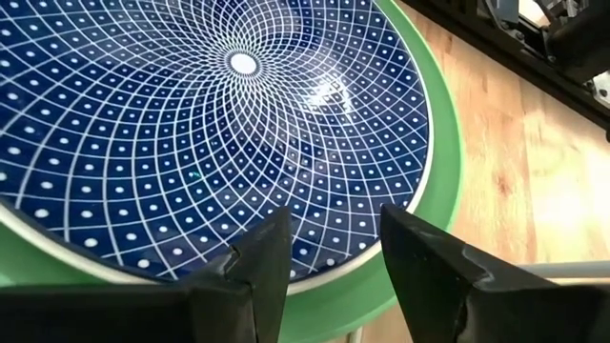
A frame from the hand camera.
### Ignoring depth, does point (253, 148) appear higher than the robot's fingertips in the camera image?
Yes.

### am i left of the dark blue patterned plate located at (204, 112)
no

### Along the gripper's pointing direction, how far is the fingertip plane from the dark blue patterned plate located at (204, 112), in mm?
The dark blue patterned plate located at (204, 112): 51 millimetres.

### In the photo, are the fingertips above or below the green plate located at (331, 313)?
In the photo, the fingertips are above the green plate located at (331, 313).

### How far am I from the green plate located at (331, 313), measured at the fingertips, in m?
Roughly 0.037 metres.

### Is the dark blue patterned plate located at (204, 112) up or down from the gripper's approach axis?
In gripper coordinates, the vertical direction toward the dark blue patterned plate located at (204, 112) is up.

